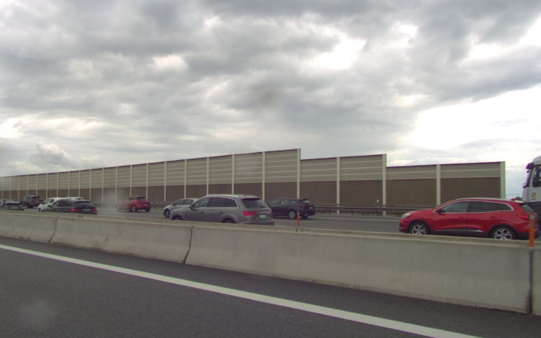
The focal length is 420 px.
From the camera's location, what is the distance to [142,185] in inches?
2163

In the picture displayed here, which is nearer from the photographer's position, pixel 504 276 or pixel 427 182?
pixel 504 276

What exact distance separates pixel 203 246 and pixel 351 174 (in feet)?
95.8

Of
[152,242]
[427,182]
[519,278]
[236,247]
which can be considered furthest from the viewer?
[427,182]

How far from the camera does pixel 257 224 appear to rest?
15.6 meters

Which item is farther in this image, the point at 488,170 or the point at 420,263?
the point at 488,170

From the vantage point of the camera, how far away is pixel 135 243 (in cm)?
987

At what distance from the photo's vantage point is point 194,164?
48.3 m

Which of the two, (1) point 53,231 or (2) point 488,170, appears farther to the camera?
(2) point 488,170

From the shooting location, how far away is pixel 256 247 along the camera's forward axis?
7842 mm

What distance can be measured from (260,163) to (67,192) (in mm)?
44215

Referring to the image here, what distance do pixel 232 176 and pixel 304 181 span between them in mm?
8620

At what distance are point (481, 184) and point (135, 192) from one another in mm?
41263

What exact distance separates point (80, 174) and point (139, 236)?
63772mm

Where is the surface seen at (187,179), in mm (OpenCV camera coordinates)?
(-9829, 1244, 49001)

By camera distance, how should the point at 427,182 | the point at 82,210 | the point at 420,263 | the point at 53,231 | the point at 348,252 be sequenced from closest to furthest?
the point at 420,263 < the point at 348,252 < the point at 53,231 < the point at 82,210 < the point at 427,182

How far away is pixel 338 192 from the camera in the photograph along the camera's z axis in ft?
121

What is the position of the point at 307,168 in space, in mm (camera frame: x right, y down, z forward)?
(3275, -41, 39086)

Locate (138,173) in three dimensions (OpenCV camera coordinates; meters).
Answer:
(-18.08, 0.60, 55.81)

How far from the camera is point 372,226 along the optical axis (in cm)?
2474

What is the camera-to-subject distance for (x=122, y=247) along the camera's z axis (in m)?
10.0

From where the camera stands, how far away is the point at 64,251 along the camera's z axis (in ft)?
36.3

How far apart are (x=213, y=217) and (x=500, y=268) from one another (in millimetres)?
12134
